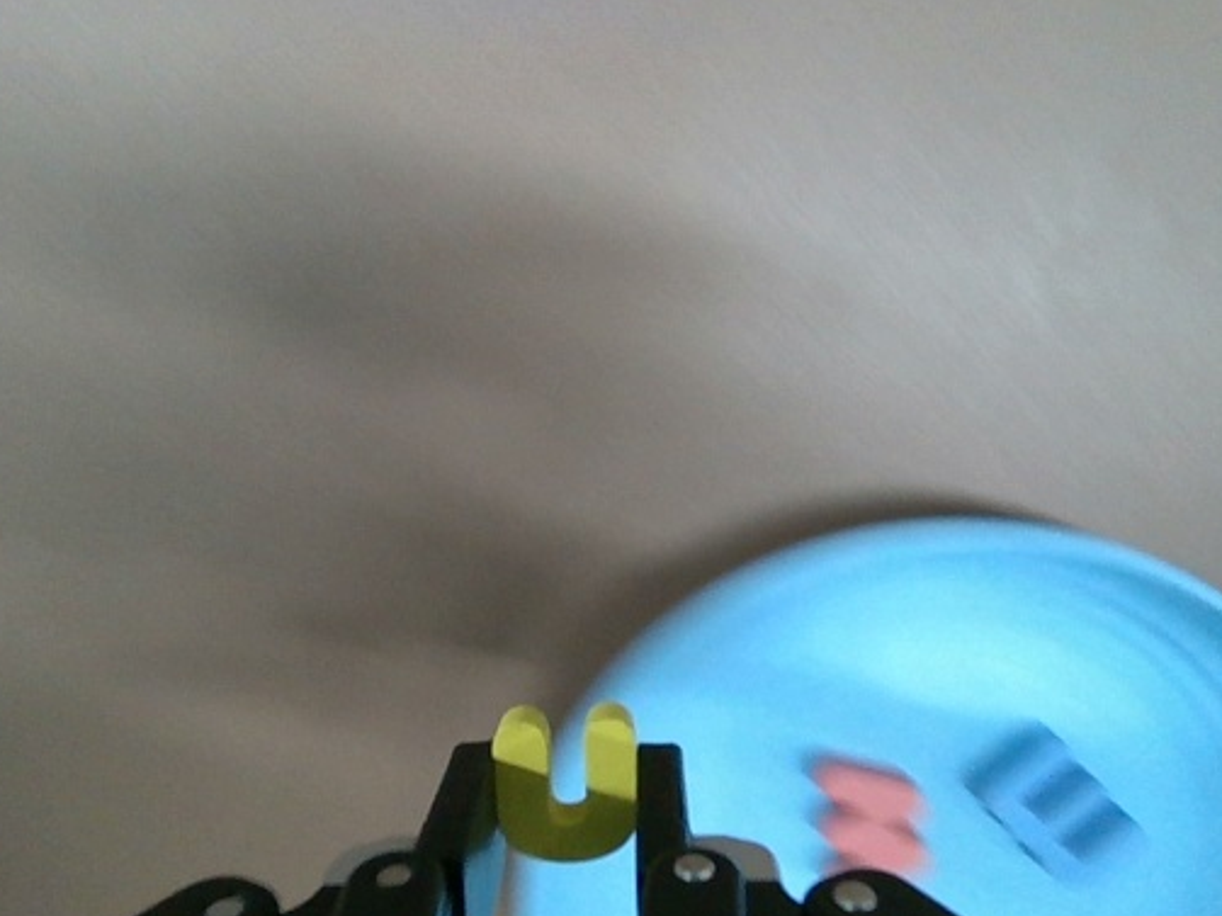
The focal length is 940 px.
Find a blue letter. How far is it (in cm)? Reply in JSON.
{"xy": [1055, 800], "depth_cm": 22.3}
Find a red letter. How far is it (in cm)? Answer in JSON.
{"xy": [870, 817], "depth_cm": 22.6}
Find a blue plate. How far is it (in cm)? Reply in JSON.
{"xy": [1016, 666], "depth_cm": 22.1}
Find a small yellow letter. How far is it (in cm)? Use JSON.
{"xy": [567, 832], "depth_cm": 14.2}
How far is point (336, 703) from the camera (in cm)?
23.7
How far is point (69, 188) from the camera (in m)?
0.215
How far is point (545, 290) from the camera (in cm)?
21.5
